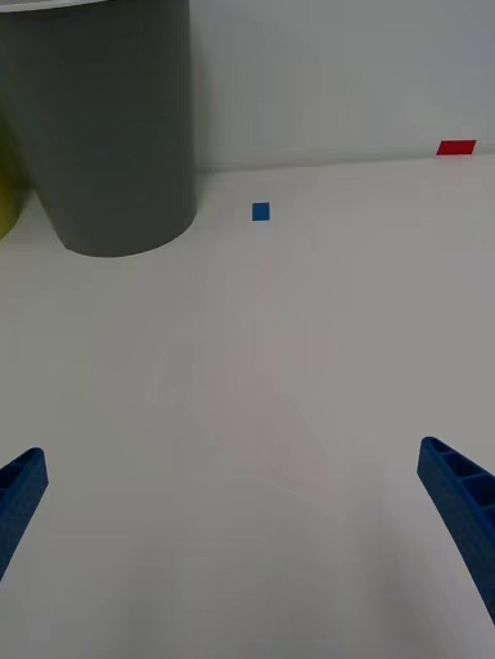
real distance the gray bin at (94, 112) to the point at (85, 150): 35 millimetres
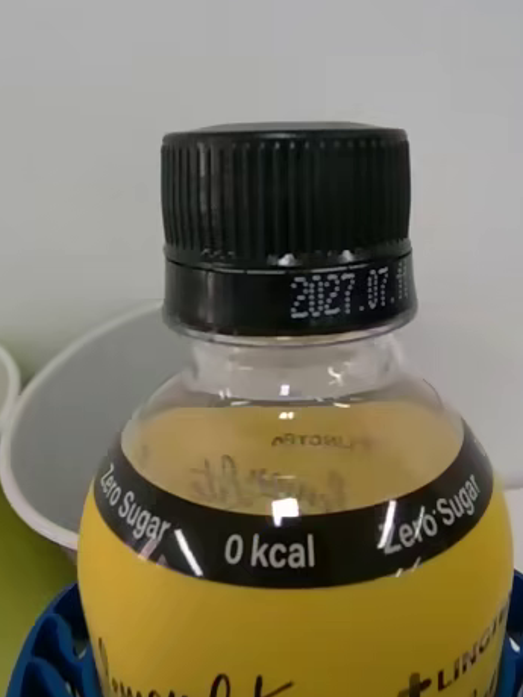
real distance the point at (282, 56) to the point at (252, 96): 25 millimetres
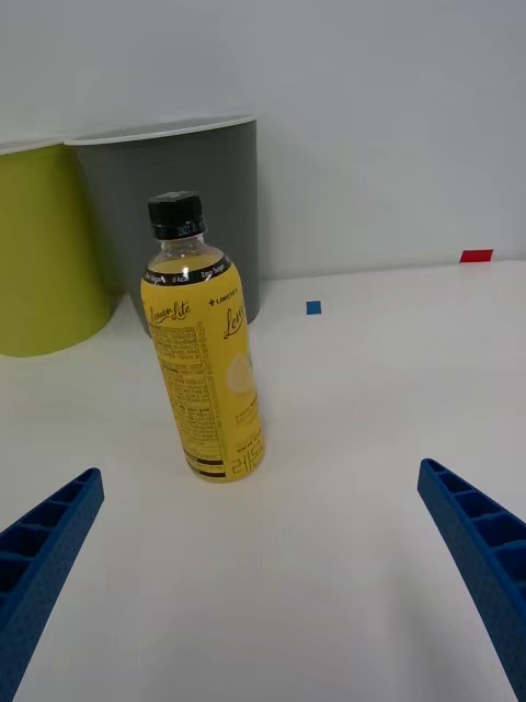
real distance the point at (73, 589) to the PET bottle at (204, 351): 168 millimetres
